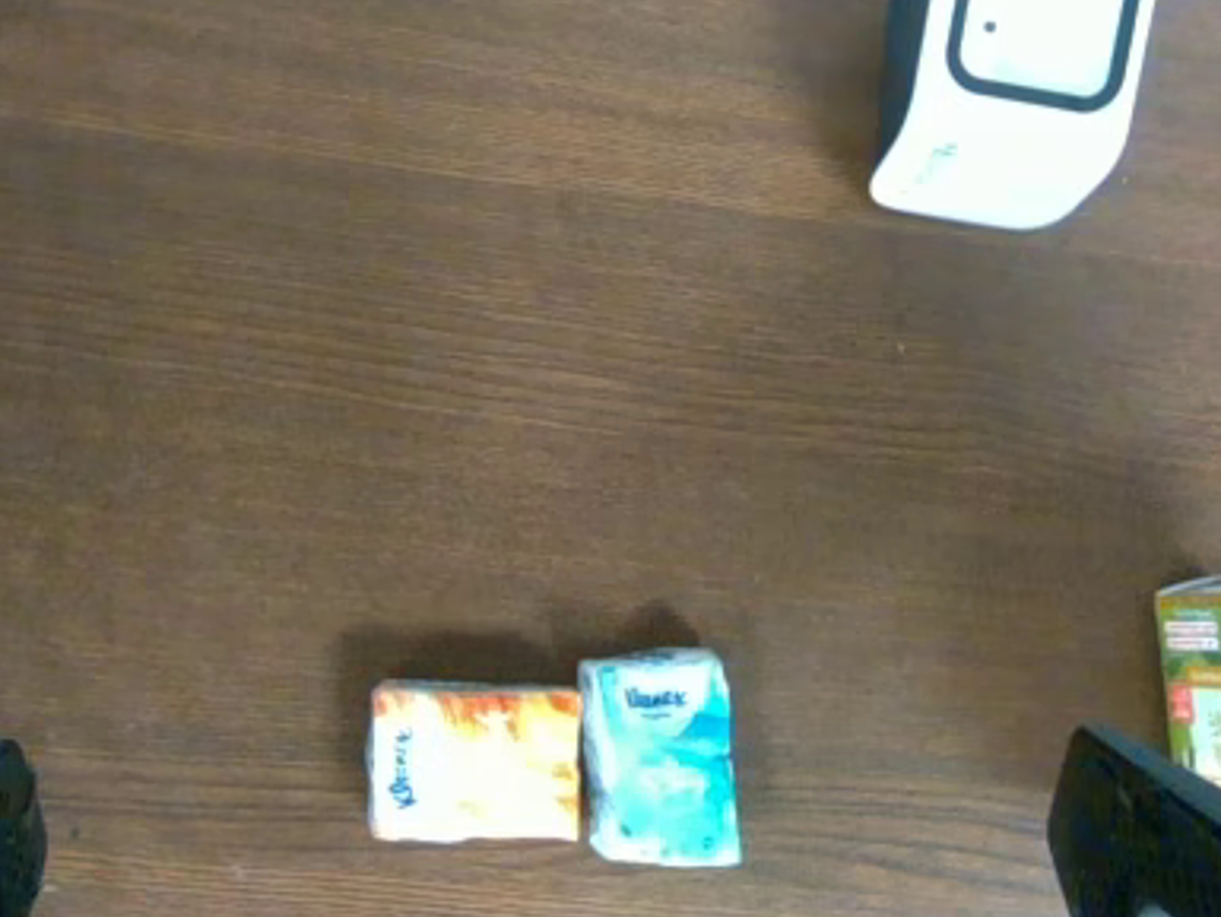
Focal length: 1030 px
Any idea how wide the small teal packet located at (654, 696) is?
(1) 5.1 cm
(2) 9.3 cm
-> (1) 5.1 cm
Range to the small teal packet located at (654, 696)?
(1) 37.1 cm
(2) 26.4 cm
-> (1) 37.1 cm
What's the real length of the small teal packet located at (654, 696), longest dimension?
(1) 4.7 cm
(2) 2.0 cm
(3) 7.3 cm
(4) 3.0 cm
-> (3) 7.3 cm
